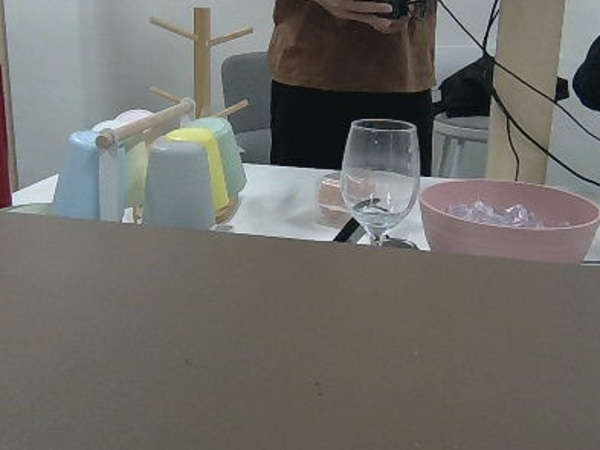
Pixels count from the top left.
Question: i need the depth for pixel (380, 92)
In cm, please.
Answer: About 152.5 cm

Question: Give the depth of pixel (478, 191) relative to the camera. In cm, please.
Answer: About 86.7 cm

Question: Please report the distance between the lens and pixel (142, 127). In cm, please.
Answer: About 76.0 cm

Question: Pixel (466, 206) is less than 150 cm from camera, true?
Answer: Yep

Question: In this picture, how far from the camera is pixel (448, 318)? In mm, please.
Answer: About 484 mm

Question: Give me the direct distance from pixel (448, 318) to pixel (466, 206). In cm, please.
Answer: About 39.6 cm

